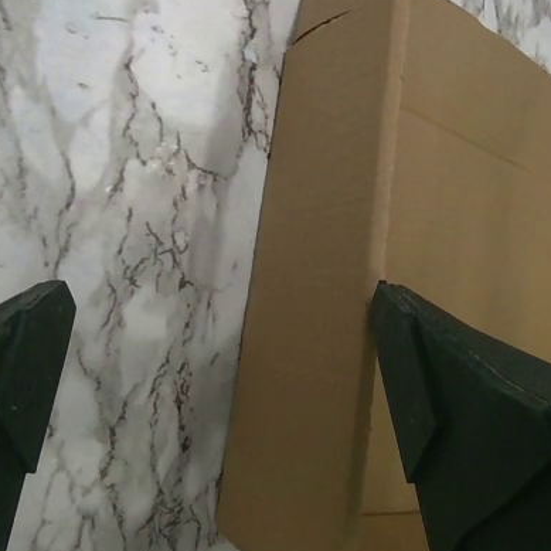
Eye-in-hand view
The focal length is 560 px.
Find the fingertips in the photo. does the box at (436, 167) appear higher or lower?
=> higher
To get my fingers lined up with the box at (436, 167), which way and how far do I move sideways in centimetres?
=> 9 cm right
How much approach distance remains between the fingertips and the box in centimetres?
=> 10 cm
